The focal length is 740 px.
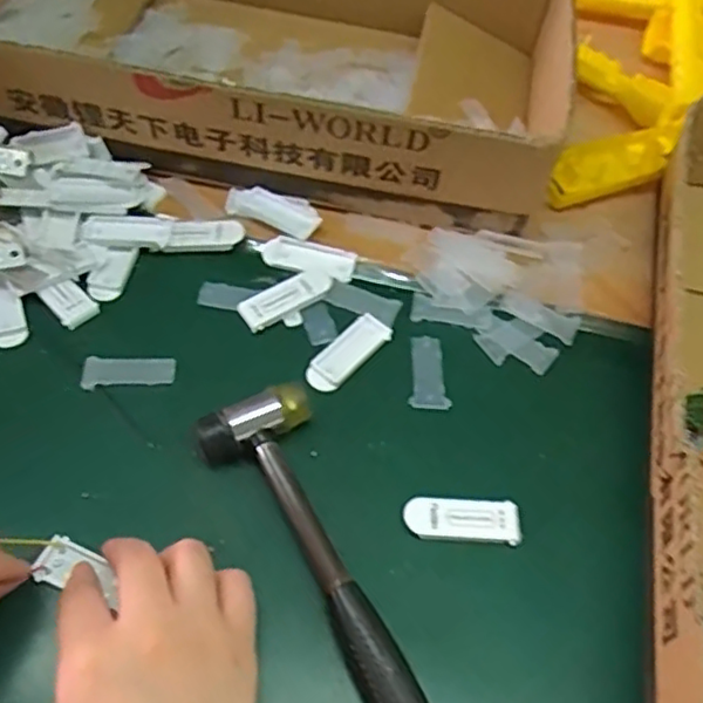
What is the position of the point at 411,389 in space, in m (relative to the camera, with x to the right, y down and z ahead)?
(0.034, 0.021, 0.416)

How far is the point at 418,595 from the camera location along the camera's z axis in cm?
35.1

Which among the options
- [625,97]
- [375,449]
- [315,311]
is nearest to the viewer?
[375,449]

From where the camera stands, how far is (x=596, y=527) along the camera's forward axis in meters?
0.377

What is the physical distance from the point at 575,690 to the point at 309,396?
0.191 meters

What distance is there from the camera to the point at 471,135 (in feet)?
1.327

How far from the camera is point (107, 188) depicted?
0.455 meters

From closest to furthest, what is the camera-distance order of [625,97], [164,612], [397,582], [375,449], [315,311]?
[164,612]
[397,582]
[375,449]
[315,311]
[625,97]

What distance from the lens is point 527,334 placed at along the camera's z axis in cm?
44.5

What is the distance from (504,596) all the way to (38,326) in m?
0.290

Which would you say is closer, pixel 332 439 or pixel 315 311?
pixel 332 439

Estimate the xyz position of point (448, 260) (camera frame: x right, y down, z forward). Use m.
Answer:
(0.060, -0.056, 0.455)

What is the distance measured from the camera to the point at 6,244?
431 millimetres

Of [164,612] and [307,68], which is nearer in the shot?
[164,612]

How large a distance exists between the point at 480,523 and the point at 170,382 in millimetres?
183

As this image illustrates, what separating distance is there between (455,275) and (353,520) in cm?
16.9

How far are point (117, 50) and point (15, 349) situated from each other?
0.805ft

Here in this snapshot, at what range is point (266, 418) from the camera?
14.88 inches

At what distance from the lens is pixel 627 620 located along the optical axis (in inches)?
13.69

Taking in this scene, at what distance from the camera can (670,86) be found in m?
0.561

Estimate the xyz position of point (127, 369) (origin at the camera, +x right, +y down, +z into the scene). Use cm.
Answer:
(-12.3, 1.0, 40.5)

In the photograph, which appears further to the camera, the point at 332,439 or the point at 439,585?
the point at 332,439
